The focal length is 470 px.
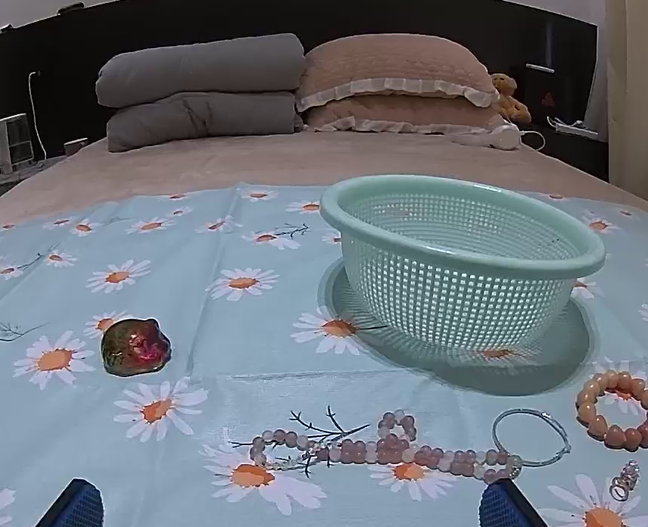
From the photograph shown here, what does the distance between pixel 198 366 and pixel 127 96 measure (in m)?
1.278

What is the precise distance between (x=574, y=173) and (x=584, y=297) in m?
0.778

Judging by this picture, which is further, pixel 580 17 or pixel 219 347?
pixel 580 17

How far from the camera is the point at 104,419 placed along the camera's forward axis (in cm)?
22.7

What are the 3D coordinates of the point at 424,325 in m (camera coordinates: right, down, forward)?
(0.062, 0.037, 0.284)

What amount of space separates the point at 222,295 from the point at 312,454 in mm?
176

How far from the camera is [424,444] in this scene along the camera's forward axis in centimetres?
21.8

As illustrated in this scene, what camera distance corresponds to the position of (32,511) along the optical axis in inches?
6.26

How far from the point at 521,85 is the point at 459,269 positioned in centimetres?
188.4

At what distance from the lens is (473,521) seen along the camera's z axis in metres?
0.171

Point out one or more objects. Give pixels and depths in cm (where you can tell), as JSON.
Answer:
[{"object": "pink bead necklace", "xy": [377, 449]}, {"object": "mint green mesh basket", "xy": [465, 272]}, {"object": "orange bead bracelet", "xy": [621, 407]}, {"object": "iridescent brooch", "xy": [135, 347], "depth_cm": 27.2}]

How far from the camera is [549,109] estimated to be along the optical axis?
1.790 metres

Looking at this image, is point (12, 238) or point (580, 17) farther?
point (580, 17)

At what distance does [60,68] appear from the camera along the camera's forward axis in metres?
1.566

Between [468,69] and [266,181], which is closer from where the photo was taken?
[266,181]

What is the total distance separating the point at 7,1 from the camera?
145.2 cm

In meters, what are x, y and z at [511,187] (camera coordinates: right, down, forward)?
(0.320, -0.140, 0.753)

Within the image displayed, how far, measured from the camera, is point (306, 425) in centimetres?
23.1
